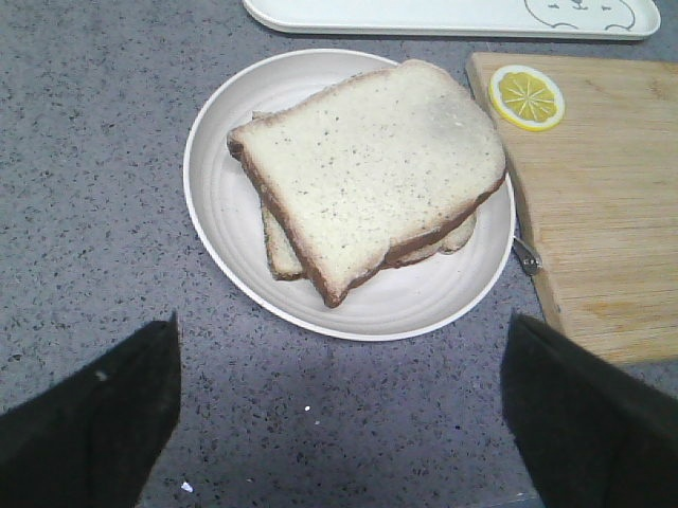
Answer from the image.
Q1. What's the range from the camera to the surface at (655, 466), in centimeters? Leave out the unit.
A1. 6.6

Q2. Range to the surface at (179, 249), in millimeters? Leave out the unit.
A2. 291

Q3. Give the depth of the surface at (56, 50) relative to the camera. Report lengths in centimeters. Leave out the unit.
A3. 33.3

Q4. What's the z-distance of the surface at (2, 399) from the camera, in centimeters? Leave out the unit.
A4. 24.0

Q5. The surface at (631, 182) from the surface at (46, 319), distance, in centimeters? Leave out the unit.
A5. 38.0

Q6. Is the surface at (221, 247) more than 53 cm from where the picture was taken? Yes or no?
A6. no

